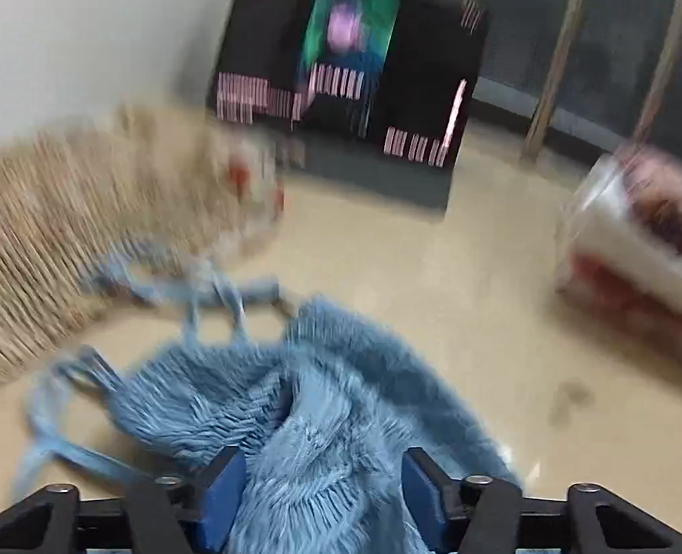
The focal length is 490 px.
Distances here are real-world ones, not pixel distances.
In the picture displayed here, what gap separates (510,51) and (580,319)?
446 mm

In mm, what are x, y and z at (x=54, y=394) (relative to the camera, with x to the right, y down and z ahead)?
(-140, 54, 209)

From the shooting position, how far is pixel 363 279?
33.3 cm

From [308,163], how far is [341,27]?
0.169 m

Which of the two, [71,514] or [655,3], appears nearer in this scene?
[71,514]

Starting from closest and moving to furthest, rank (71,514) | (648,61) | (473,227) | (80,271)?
1. (71,514)
2. (80,271)
3. (473,227)
4. (648,61)

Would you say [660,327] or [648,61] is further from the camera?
[648,61]

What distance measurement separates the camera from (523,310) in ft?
1.105

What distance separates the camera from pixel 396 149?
0.516m

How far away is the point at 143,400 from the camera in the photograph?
171 mm

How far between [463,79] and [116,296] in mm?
408

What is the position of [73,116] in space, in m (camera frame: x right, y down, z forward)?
(-0.260, -0.166, 0.424)

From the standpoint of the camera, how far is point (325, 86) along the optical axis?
0.516m

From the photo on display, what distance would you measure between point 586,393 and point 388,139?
0.338 meters

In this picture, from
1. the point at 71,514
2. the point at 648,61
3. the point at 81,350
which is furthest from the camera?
the point at 648,61

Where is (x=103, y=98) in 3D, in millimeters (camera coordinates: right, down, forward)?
(-240, -191, 449)

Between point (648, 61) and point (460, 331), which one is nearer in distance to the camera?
point (460, 331)

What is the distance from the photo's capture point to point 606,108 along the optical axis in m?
0.564

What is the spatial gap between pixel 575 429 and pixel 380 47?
1.393 ft

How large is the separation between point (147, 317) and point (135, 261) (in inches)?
1.64

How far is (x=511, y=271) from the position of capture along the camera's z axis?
0.377 m

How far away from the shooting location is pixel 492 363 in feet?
0.935

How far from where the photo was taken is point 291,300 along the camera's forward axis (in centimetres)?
29.5
